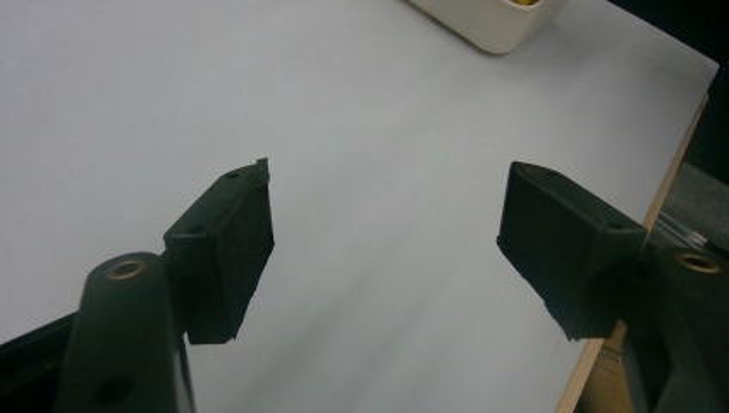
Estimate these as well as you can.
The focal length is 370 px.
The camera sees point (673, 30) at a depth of 438 millimeters.
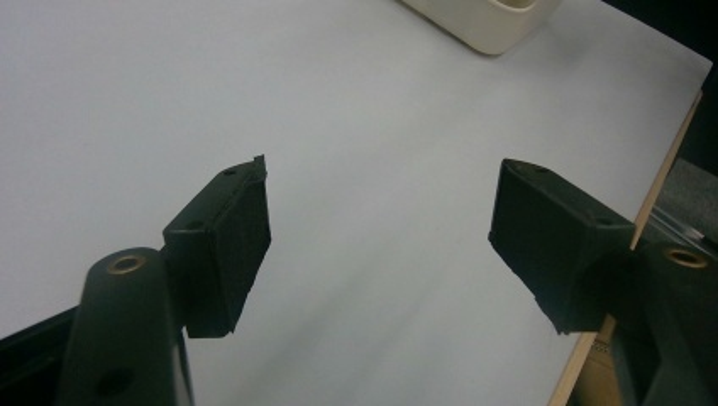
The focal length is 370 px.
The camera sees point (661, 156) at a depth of 305 millimeters.
